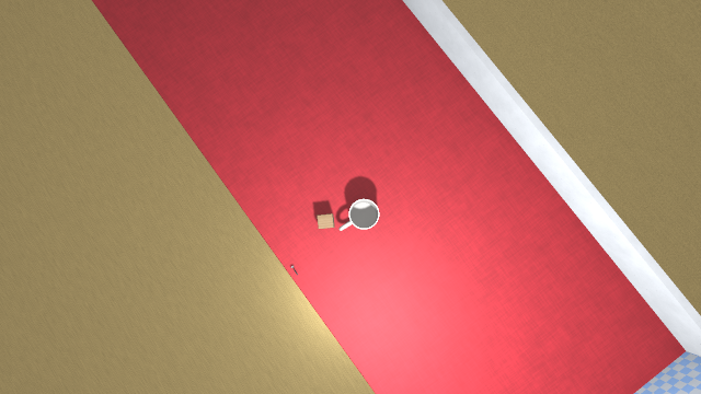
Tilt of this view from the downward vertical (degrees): 5°
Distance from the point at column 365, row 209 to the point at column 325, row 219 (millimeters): 119mm
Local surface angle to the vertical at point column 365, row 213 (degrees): 90°
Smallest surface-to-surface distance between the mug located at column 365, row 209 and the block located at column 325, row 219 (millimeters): 13mm
